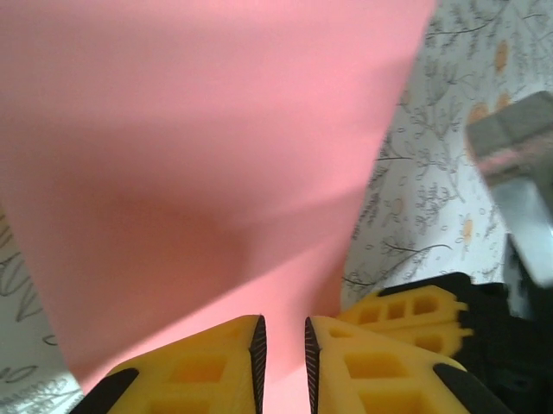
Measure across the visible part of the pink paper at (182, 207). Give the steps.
Physical size: about 12.5 cm
Edges: (5, 207), (358, 207)
Size in the image = 358 - 5 = 353 px
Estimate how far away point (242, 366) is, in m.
0.064
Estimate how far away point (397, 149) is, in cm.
16.8
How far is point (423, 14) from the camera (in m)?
0.163
